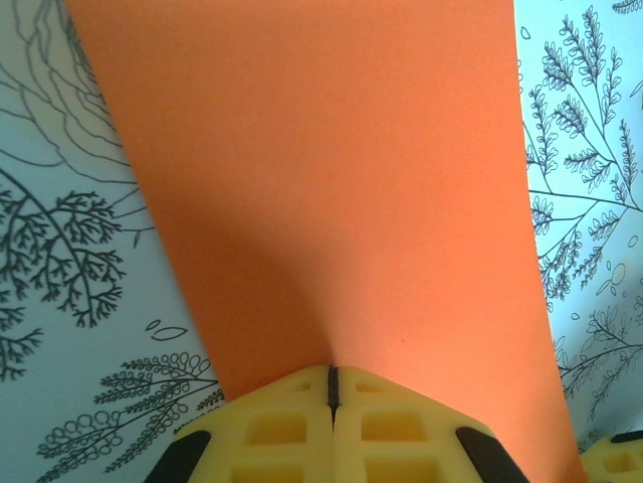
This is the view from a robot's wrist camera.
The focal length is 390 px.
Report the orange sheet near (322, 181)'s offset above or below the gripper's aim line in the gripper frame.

Up by 4.7 cm.

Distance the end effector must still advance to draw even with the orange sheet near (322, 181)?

1.0 cm.

